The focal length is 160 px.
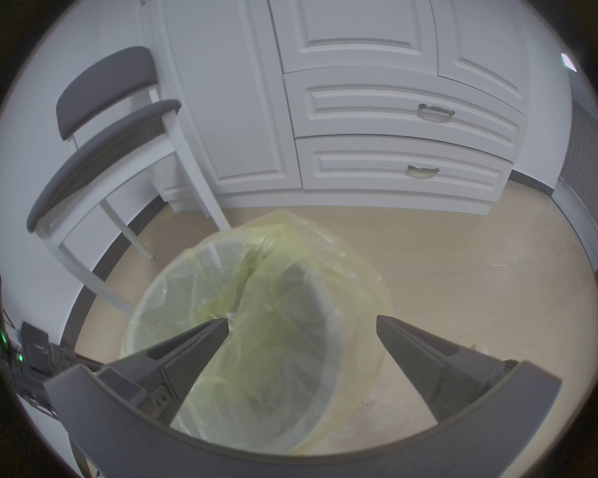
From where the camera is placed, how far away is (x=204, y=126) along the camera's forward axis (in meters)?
0.427

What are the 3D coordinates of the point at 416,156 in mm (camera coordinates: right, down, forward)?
(349, -247, 382)

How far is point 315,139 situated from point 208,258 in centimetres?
42.1

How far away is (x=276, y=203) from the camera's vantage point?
639 mm

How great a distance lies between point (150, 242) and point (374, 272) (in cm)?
99.4

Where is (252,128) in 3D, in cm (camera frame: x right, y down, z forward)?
(-14.1, -33.8, 42.2)

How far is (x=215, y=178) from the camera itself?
0.585 meters

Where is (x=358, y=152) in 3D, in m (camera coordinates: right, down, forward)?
(0.175, -0.256, 0.425)

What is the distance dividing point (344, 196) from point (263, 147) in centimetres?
32.0

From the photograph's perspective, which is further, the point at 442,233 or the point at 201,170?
the point at 201,170

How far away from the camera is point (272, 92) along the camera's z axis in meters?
0.337

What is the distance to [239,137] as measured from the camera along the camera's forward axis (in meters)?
0.449

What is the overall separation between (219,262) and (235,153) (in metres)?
0.452

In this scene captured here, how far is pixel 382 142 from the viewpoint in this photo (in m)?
0.386

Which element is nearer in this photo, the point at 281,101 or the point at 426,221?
the point at 281,101

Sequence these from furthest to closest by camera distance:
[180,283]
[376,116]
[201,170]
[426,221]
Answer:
[201,170] → [426,221] → [376,116] → [180,283]

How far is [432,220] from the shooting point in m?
0.474

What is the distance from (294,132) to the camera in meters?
0.415

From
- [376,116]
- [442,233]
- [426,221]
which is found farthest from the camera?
[426,221]

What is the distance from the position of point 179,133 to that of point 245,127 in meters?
0.270

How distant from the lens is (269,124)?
40.8 centimetres

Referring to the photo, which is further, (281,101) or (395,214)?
(395,214)

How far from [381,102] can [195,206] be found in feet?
2.889
